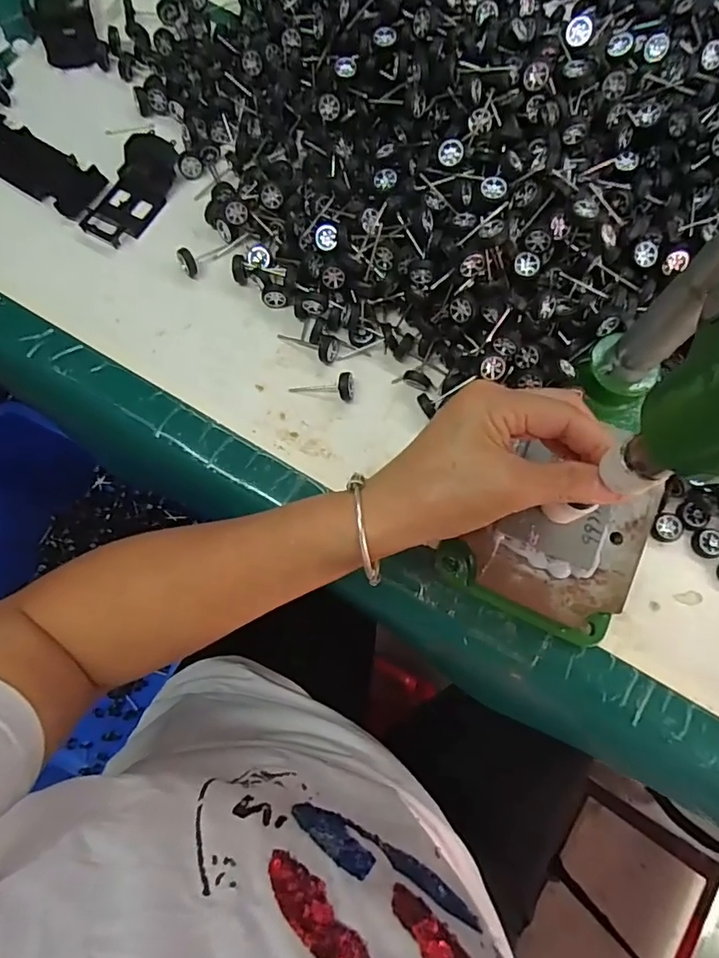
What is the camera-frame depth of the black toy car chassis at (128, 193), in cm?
42.9
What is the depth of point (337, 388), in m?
0.381
